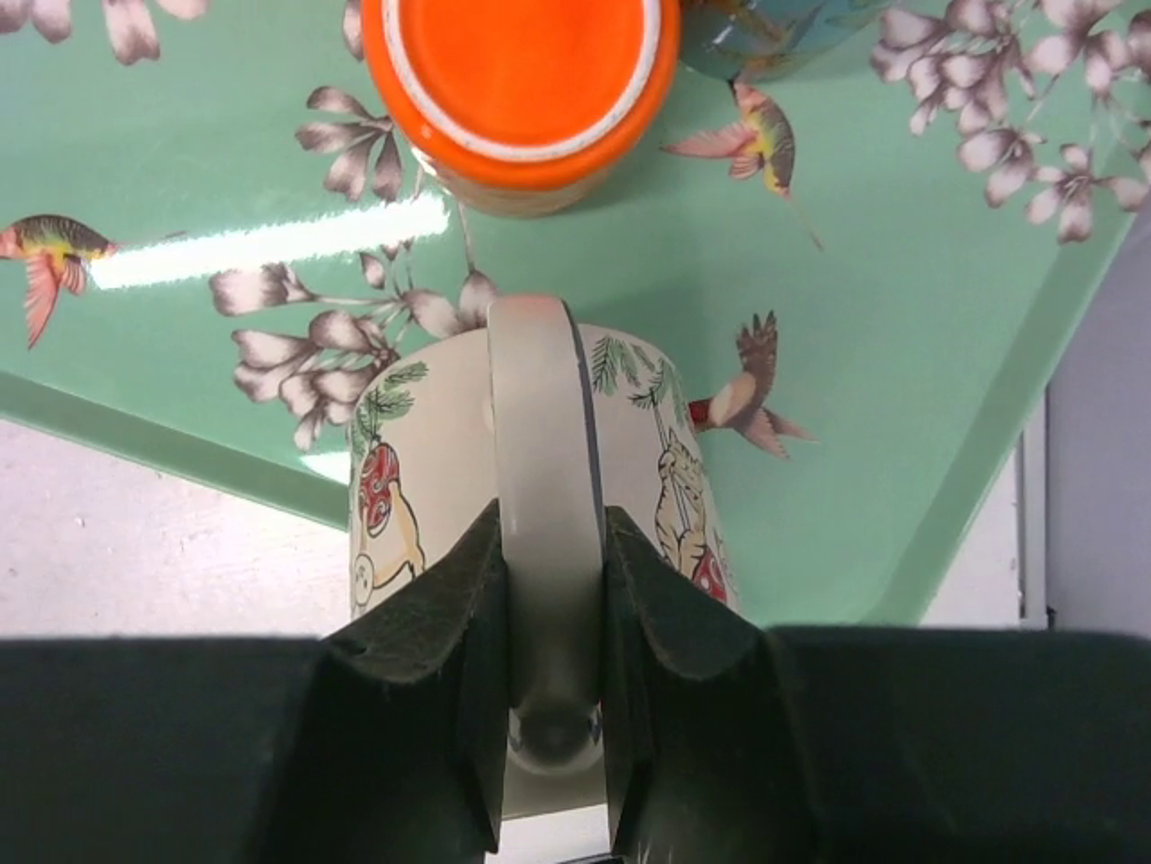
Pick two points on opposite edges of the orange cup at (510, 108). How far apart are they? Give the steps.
Actual size ≈ 7.0 cm
Endpoints: (389, 108), (659, 108)
Size in the image = 659 - 389 = 270 px
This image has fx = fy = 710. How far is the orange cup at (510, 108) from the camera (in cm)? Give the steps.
Depth = focal length · actual size / size in the image = 710 · 7.0 / 270 = 18.4 cm
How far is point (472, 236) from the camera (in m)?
0.269
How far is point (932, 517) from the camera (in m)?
0.312
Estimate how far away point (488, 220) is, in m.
0.268
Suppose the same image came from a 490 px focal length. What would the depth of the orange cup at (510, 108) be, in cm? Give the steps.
Depth = focal length · actual size / size in the image = 490 · 7.0 / 270 = 12.7 cm
